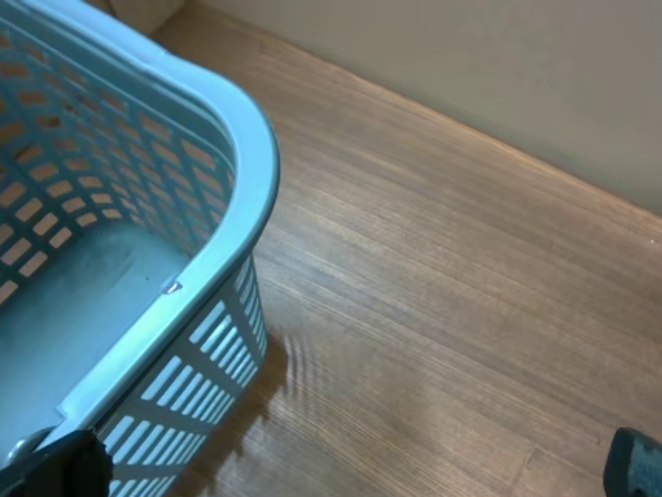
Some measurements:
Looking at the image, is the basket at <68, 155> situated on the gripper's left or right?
To line up with the basket at <68, 155>, the gripper must shift left.
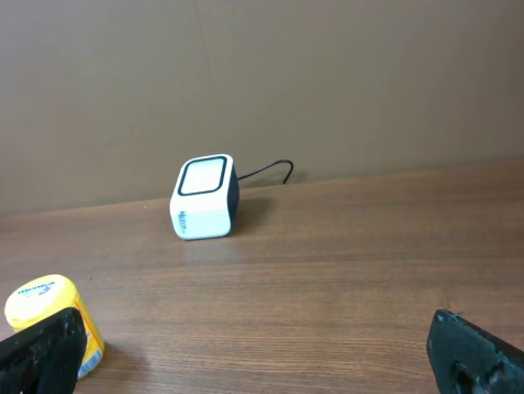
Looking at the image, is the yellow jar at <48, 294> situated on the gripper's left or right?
To line up with the yellow jar at <48, 294>, the gripper must shift left.
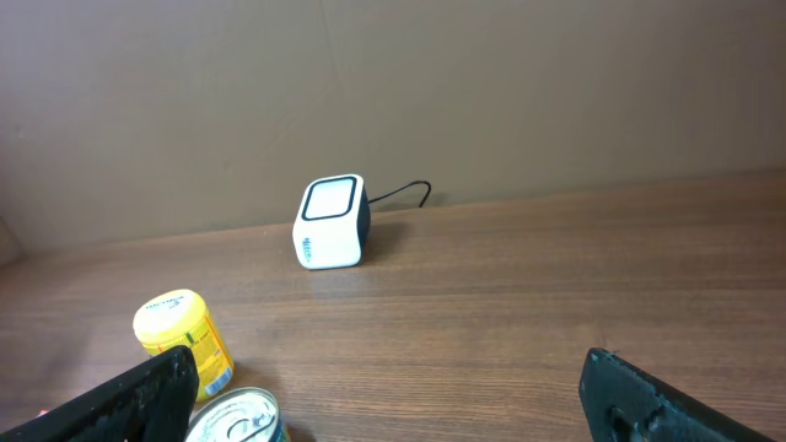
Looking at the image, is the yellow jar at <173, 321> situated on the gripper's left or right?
To line up with the yellow jar at <173, 321>, the gripper must shift left.
